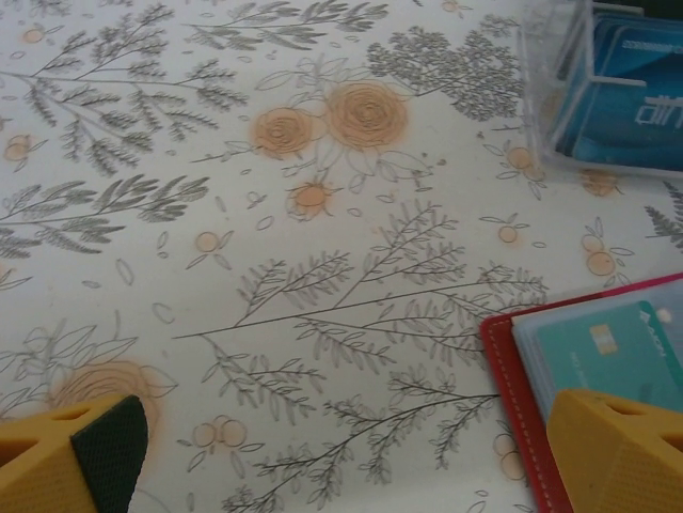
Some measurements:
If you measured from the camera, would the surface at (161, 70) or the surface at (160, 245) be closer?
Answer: Closer: the surface at (160, 245)
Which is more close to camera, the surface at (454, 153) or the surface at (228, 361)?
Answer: Should be the surface at (228, 361).
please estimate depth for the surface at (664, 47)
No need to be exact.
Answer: Depth: 170 millimeters.
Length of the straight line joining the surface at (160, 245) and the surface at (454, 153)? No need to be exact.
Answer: Roughly 141 millimeters in a straight line.
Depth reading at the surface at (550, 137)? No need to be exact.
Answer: That's 195 millimeters.
